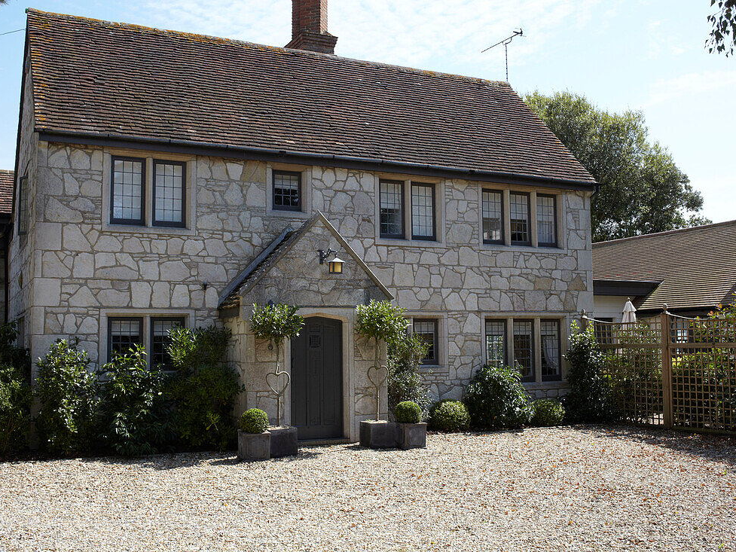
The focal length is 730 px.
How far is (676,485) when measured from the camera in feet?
29.2

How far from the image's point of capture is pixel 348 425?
12.3 metres

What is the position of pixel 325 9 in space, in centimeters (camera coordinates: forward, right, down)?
(1778, -103, -652)

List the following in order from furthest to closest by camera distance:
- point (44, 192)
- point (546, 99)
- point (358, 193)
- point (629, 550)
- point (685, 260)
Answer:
point (546, 99), point (685, 260), point (358, 193), point (44, 192), point (629, 550)

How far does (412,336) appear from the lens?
13.9 meters

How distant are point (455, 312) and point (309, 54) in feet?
22.9

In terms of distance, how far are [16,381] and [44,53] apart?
6.35 m

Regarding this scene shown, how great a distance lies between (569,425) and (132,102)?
1048 cm

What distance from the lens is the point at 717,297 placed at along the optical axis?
805 inches

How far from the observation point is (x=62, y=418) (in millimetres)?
10542

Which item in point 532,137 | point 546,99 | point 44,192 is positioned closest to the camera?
point 44,192

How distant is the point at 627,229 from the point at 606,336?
79.9ft

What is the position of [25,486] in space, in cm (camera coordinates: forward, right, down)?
(867, -410, 253)

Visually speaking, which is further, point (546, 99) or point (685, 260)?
point (546, 99)

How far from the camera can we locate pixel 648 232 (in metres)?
37.9

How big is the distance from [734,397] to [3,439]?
1180cm

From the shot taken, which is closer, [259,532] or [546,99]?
[259,532]

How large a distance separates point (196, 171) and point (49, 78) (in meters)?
3.07

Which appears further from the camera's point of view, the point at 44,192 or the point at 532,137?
the point at 532,137

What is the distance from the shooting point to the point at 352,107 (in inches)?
617

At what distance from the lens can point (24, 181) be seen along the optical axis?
13943 millimetres

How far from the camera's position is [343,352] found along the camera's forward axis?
40.8 feet

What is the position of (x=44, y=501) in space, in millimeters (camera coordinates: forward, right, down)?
(7956, -3557, 2479)
